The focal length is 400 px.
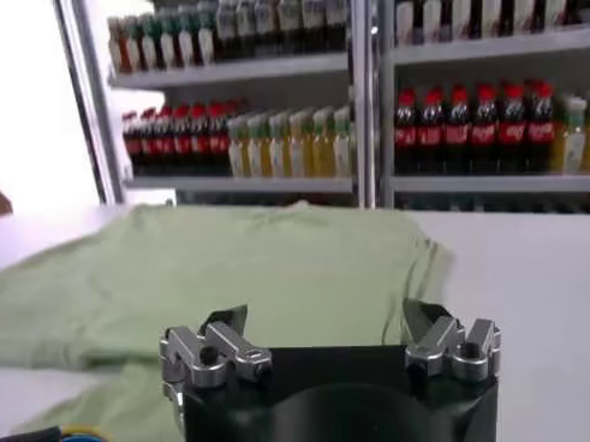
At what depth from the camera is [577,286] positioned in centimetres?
40.1

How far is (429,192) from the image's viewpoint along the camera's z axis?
52.99 inches

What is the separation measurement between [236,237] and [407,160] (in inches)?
27.89

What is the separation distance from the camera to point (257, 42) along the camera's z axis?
1248 millimetres

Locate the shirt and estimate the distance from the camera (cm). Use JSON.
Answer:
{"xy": [204, 276], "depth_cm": 51.0}

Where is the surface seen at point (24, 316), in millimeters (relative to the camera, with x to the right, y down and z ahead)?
(-287, 102, 436)

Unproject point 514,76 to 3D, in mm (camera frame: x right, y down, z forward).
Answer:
(715, -470, 1255)

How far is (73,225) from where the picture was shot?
0.773m

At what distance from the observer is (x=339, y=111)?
122.1cm

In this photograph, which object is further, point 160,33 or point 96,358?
point 160,33

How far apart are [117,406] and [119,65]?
1.420 meters

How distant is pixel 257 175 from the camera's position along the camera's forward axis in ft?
4.354

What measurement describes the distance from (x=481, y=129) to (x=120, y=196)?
201.4cm

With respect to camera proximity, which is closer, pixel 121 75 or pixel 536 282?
pixel 536 282

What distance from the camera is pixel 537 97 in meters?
0.994

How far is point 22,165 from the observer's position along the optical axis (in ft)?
8.576

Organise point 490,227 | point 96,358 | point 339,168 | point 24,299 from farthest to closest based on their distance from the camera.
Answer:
point 339,168 > point 490,227 > point 24,299 > point 96,358

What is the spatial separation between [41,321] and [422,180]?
3.169ft
